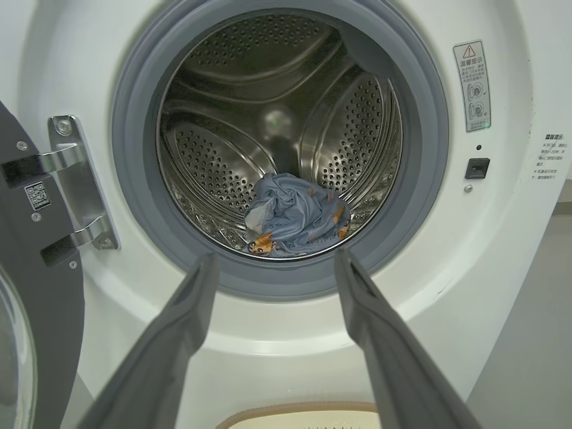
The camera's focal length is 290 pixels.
Q1. Does the clothes located at (294, 218) appear closer to the camera than point (73, 36) in this picture? Reply YES or NO.
A1. NO

Q2. Depth of point (76, 47) from the viewer? (Unit: millimeters)
A2. Estimated at 229 millimeters.

Q3. In this image, which is closer: point (538, 215) or point (68, 96)?
A3. Point (68, 96), I think.

Q4. Point (566, 207) is it farther from camera than point (56, 130)? Reply YES or NO.
A4. YES

Q5. Find the distance between point (24, 84) and the camera. (Unit: millimeters)
A5. Approximately 228 millimeters.

